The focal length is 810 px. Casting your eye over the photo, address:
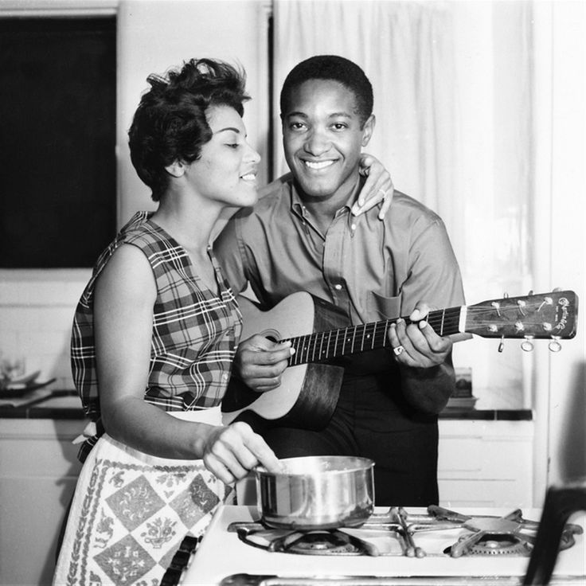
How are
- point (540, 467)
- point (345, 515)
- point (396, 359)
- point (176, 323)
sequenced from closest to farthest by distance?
point (345, 515), point (176, 323), point (396, 359), point (540, 467)

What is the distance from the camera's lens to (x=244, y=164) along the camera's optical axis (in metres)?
2.03

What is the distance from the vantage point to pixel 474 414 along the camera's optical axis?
2986 millimetres

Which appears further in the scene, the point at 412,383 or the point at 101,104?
the point at 101,104

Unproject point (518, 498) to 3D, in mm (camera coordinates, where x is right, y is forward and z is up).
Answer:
(859, 3078, -783)

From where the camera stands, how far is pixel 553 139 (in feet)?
10.2

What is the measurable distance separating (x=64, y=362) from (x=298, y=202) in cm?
147

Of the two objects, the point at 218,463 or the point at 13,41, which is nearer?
the point at 218,463

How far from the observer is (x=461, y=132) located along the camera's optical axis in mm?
3227

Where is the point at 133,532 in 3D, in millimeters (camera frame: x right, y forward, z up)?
(-315, 1599, -473)

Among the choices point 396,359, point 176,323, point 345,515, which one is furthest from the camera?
point 396,359

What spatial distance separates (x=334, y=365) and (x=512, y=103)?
1475mm

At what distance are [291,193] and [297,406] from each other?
678 mm

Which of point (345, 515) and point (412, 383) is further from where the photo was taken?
point (412, 383)

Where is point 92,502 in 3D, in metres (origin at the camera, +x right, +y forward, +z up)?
(-0.40, 1.62, -0.42)

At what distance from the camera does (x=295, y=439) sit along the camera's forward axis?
2.35 m

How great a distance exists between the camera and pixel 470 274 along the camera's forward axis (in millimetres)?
3268

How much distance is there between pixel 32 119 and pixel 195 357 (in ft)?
7.06

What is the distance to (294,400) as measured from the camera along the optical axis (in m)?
2.36

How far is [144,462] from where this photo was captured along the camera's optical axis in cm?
166

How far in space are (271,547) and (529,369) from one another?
7.34 feet

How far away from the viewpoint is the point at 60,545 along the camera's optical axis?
1677 millimetres

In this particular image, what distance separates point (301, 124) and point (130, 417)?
4.09 feet
